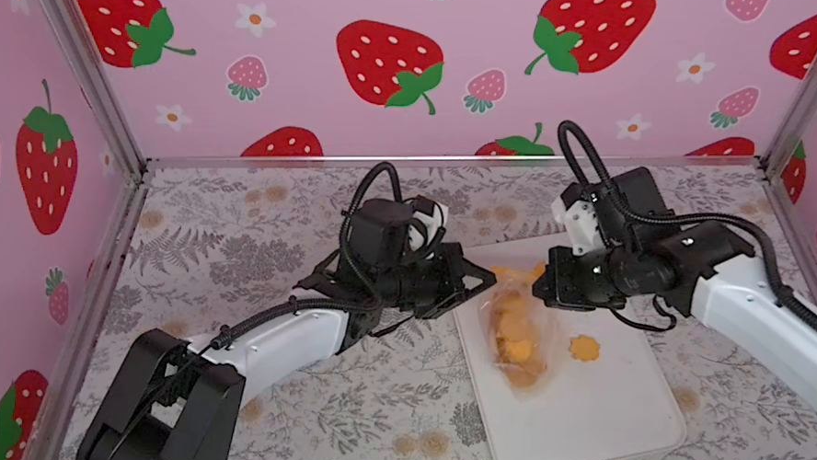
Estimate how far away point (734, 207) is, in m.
1.177
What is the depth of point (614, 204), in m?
0.655
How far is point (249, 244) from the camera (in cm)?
112.5
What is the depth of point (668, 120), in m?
1.220
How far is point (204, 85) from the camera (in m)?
1.144
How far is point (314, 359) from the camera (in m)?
0.645
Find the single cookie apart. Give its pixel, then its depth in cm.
(583, 348), 99.0 cm
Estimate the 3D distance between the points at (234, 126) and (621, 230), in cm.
78.7
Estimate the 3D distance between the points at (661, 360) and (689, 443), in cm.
12.6
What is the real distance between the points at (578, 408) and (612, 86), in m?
0.555
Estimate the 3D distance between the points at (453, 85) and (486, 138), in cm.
13.0
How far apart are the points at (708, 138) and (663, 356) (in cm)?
47.3
